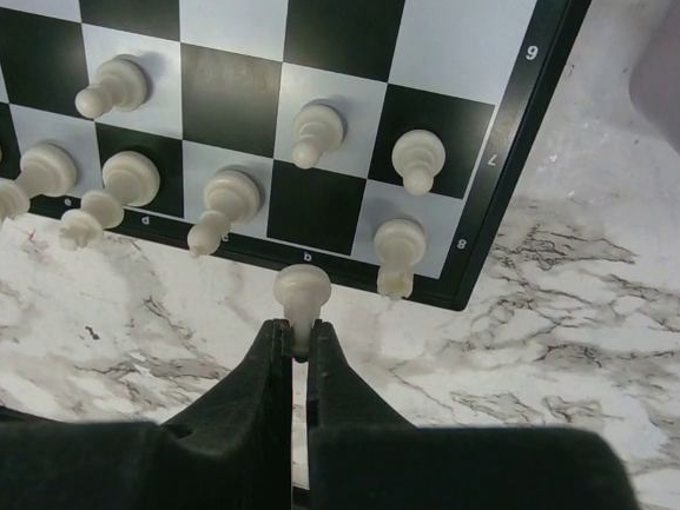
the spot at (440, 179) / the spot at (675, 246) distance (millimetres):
91
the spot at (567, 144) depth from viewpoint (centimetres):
17
